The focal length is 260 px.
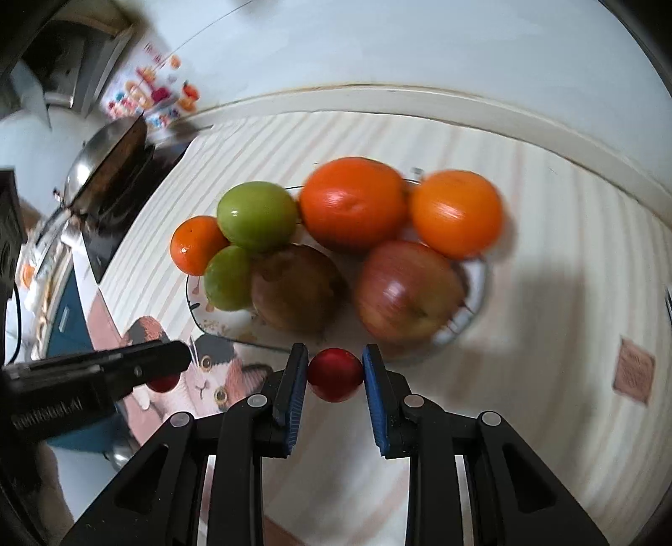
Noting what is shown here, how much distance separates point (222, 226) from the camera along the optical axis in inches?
6.94

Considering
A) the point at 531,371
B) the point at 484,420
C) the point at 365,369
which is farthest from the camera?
the point at 531,371

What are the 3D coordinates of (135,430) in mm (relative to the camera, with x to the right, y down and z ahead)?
(-265, 194, 227)

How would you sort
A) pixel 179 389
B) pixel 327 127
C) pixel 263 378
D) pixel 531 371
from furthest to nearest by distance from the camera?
pixel 327 127 → pixel 179 389 → pixel 263 378 → pixel 531 371

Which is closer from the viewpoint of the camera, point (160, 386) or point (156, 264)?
point (160, 386)

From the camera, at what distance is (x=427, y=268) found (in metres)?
0.135

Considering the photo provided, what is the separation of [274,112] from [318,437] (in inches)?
19.87

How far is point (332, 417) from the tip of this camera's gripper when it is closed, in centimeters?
8.2

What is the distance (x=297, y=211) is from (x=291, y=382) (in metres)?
0.125

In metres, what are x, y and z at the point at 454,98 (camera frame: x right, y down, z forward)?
(0.148, -0.231, 0.234)

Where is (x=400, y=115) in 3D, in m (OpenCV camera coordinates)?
(0.094, -0.241, 0.303)

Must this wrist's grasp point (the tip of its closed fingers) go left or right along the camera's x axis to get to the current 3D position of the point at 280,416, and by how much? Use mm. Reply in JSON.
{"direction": "left", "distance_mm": 18}

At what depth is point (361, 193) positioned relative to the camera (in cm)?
15.8

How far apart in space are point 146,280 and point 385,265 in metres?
0.370

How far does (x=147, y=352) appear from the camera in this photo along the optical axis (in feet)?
0.337

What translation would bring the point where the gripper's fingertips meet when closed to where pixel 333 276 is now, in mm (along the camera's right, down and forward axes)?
(-2, -42, 46)

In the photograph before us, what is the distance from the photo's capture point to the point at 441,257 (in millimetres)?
142

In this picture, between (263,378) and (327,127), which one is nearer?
(263,378)

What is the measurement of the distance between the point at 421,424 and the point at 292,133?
1.341 ft

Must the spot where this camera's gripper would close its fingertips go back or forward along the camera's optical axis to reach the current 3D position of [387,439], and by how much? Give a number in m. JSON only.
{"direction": "back", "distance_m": 0.062}

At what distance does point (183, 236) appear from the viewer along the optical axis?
21.2 centimetres

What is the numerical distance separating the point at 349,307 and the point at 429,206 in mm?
98

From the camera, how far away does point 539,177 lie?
20.1 cm

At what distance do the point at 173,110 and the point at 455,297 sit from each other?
0.812 metres

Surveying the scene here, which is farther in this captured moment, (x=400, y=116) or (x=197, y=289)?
(x=400, y=116)

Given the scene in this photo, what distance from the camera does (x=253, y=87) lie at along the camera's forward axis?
1.200 ft

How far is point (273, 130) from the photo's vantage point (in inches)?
14.84
